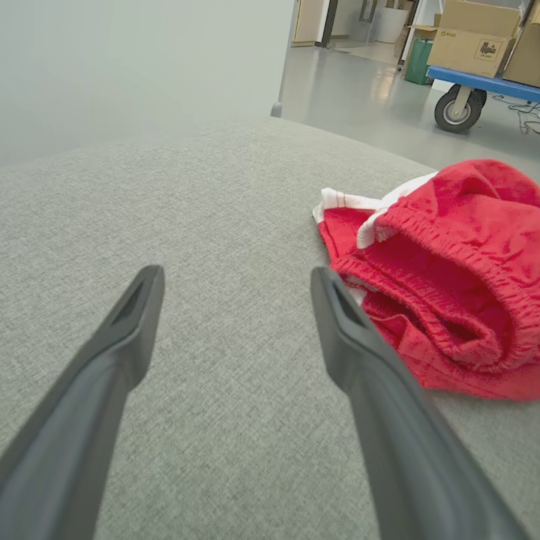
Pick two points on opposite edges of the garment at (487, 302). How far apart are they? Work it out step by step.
True size ≈ 13.8 cm
Endpoints: (460, 163), (507, 399)
Size in pixels = √((507 − 460)² + (399 − 163)²) = 241 px
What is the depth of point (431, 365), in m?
0.178
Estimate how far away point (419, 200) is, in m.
0.215
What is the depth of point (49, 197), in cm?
26.9
